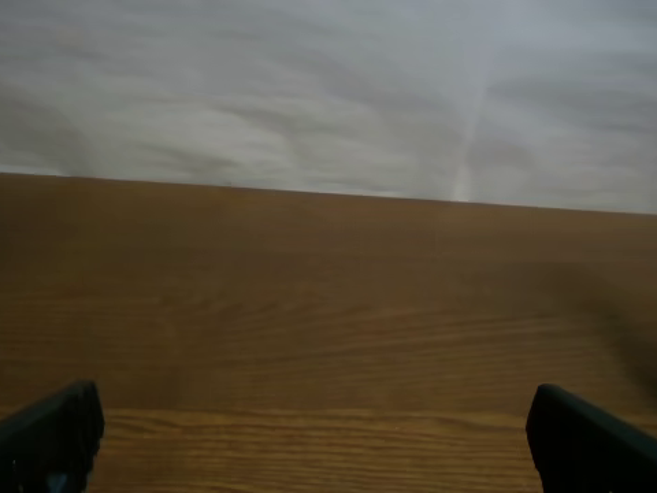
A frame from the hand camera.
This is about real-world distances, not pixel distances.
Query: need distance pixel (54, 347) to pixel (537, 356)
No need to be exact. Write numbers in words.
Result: thirty-nine centimetres
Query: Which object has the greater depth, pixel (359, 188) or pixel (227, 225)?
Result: pixel (359, 188)
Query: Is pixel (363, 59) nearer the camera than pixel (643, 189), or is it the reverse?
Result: pixel (363, 59)
